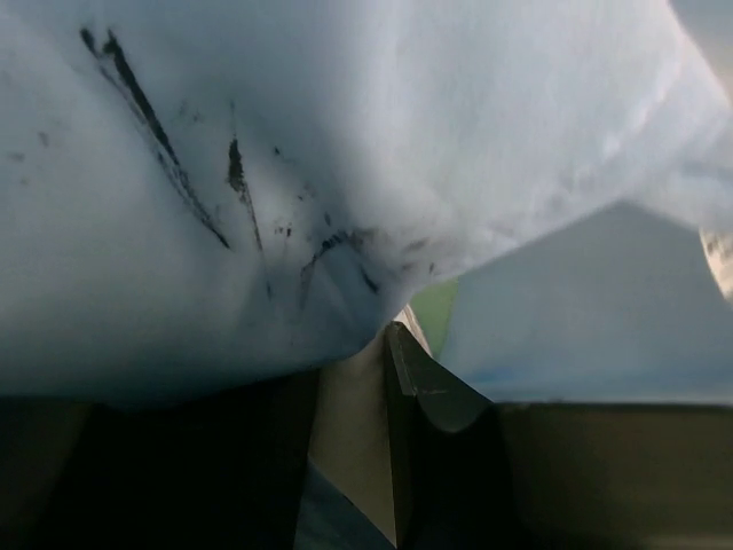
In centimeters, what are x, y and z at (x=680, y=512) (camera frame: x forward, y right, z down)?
(3.0, 2.1, 1.6)

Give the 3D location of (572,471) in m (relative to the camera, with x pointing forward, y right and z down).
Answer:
(0.031, 0.014, 0.013)

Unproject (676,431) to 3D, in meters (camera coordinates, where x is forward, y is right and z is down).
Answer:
(0.033, 0.023, 0.011)

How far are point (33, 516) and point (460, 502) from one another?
41 mm

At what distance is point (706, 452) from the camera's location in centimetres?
3.2

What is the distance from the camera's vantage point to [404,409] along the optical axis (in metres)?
0.084

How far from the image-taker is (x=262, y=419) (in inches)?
3.11

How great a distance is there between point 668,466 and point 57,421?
4.5 cm

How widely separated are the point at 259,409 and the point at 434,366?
0.041 metres

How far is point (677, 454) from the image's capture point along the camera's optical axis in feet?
0.105

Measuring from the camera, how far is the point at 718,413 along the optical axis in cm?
3.4

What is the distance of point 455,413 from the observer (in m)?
0.074

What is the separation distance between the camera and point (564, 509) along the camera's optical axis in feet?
0.098

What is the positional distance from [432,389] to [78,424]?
0.212ft

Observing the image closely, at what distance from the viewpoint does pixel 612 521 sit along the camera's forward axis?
0.096ft

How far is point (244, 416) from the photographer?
0.235 feet
